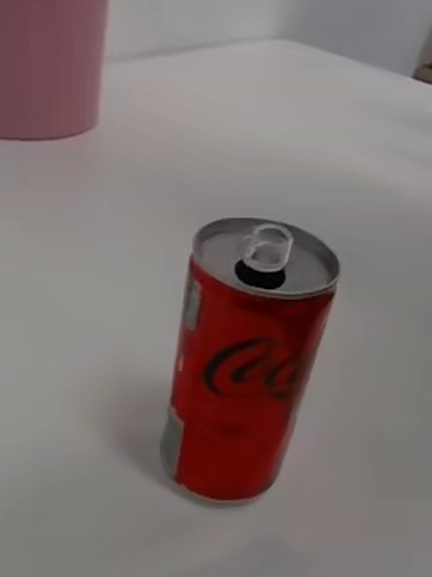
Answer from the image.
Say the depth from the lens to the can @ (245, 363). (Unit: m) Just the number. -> 0.225
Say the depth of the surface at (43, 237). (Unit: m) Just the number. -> 0.420
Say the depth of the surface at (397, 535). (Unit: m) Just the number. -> 0.262
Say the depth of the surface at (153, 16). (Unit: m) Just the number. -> 0.816
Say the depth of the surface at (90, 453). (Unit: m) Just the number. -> 0.272
